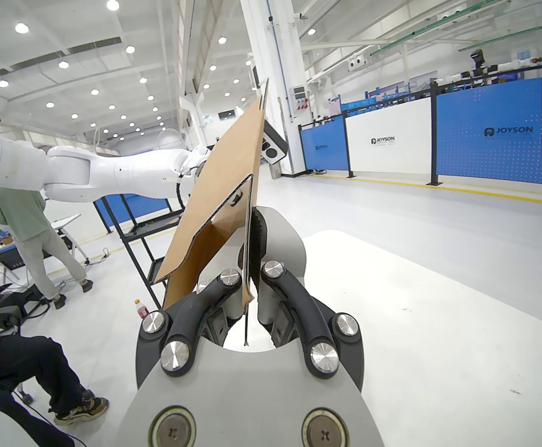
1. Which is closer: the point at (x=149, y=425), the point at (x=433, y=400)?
point at (x=149, y=425)
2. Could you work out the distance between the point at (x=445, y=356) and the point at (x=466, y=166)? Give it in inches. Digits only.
109.6
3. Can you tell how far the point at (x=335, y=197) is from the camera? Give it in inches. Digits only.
112.3
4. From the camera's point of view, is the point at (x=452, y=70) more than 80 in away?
Yes.
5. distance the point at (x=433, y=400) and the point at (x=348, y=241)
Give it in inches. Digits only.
16.4
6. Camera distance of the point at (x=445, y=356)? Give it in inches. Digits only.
10.7
